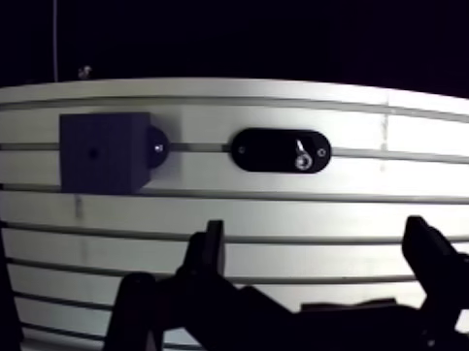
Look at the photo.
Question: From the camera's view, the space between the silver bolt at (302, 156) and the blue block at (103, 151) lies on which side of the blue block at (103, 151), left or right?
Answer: Right.

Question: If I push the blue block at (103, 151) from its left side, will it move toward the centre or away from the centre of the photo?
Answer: Toward the centre.

